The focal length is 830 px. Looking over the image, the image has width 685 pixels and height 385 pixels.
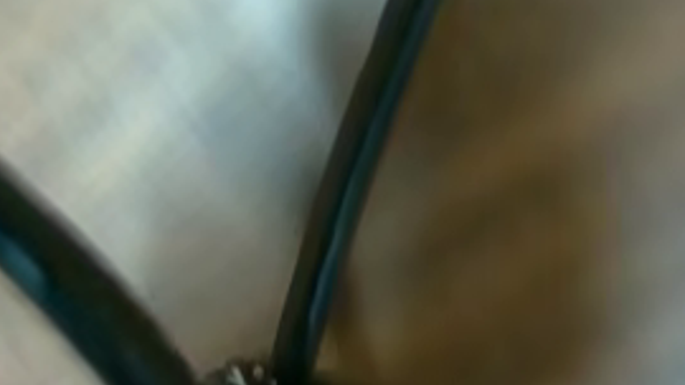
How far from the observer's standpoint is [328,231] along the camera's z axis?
0.093m

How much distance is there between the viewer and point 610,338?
0.303ft

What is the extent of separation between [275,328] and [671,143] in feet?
0.157

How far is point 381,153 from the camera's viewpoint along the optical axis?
0.299ft

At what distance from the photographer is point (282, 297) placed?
0.317 ft

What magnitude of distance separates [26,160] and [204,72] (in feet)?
0.082

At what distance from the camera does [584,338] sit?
0.305ft

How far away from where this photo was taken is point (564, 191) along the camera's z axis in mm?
89

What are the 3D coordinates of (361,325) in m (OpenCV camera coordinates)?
(0.002, 0.015, 0.096)

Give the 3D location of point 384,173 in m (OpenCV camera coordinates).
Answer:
(0.004, -0.002, 0.092)

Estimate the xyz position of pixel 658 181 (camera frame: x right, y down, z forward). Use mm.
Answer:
(33, -1, 88)

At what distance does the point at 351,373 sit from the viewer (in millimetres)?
98

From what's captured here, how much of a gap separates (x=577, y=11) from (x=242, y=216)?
0.140ft

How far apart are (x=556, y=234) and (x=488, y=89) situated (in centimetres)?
1.7

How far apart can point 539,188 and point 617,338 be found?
0.018 metres

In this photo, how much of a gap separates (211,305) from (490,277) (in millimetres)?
32

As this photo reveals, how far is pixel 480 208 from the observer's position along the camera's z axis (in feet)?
0.299

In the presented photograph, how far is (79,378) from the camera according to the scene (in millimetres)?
101
